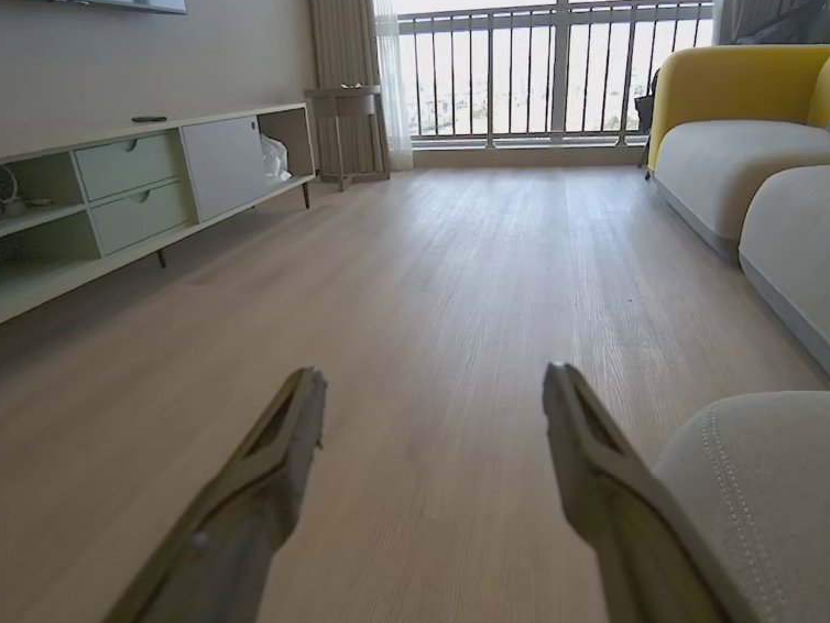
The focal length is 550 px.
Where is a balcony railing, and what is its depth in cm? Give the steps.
Location: (490, 61)
Edge pixels: (554, 5), (562, 139)
Size in pixels = √((562 - 554)² + (139 - 5)²) = 134 px
Real size ≈ 79.1 cm
Depth = focal length × real size / size in pixels = 550 × 79.1 / 134 = 324.7 cm
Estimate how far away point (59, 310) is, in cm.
163.0
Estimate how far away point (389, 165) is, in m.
3.320
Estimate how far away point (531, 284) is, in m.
1.585
